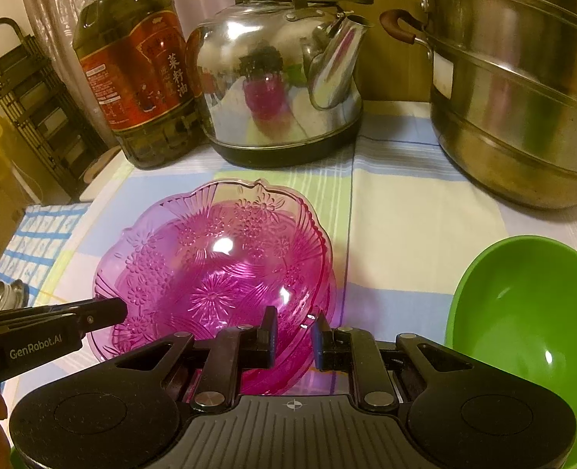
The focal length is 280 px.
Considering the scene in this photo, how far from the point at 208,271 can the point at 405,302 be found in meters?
0.151

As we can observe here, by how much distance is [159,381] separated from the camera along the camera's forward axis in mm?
58

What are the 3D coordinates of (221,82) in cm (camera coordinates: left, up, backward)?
(7.2, 16.3, -27.4)

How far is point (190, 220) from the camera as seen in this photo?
21.5cm

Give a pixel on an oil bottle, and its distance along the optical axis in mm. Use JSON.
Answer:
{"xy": [136, 75], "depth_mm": 283}

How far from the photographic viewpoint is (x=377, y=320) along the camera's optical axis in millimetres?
199

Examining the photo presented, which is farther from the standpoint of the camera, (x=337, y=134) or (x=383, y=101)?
(x=383, y=101)

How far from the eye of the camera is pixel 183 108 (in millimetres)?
349

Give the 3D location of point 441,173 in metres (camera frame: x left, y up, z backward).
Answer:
(-0.170, 0.070, -0.285)

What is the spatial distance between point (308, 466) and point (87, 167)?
216.1 centimetres

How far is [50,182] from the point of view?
129.8cm

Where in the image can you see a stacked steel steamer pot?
(519, 106)

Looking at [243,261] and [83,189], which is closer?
[243,261]

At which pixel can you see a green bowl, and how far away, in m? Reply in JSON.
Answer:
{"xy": [526, 327], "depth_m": 0.145}

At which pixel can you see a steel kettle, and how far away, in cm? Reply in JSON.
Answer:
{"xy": [283, 75], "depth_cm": 25.4}

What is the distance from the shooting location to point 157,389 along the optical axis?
0.055 meters

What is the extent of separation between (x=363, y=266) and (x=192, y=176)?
0.804 ft

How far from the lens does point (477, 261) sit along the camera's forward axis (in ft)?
0.428

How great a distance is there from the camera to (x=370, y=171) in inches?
11.95

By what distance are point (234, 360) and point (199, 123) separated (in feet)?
1.261

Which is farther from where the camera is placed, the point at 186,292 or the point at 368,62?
the point at 368,62

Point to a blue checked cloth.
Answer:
(36,242)
